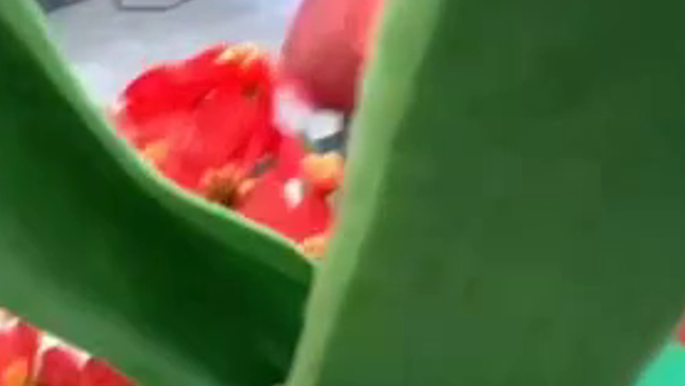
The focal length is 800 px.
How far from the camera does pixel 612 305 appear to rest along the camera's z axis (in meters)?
0.07

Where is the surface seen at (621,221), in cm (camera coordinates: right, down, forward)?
(2.1, 0.2, 6.3)

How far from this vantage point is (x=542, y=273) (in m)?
0.07

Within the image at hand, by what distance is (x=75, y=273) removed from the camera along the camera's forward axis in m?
0.08

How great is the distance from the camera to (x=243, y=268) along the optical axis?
0.09 m

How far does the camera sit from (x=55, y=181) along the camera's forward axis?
76 mm

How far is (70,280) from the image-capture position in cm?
7.8

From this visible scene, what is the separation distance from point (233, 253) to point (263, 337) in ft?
0.03

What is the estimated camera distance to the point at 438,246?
6.4 cm

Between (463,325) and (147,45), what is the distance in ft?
8.86

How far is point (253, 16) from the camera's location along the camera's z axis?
9.172 feet

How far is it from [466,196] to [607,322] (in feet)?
0.06

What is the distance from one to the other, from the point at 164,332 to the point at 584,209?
1.75 inches

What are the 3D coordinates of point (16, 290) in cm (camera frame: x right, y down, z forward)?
(-3.3, 1.0, 7.6)

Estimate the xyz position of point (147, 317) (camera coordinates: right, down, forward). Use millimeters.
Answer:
(-21, 13, 82)

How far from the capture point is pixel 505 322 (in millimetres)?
67
